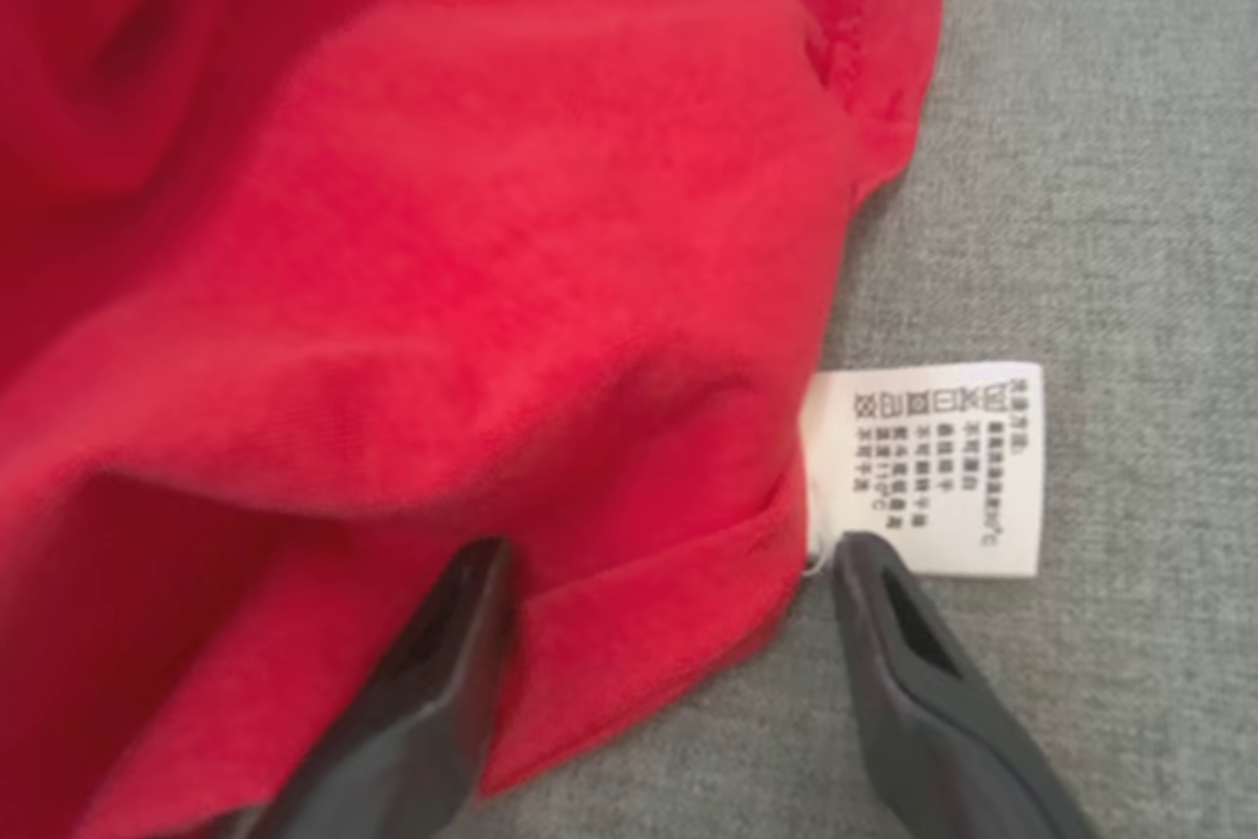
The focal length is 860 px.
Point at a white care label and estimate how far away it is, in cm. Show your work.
Location: (923, 434)
Edges: (806, 469), (1043, 469)
Size in the image = 1043 - 806 = 237 px
Real size ≈ 2.6 cm
Distance = focal length * real size / size in the image = 860 * 2.6 / 237 = 9.4 cm
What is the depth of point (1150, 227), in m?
0.106
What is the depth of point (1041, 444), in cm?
9.3
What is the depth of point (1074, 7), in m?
0.129
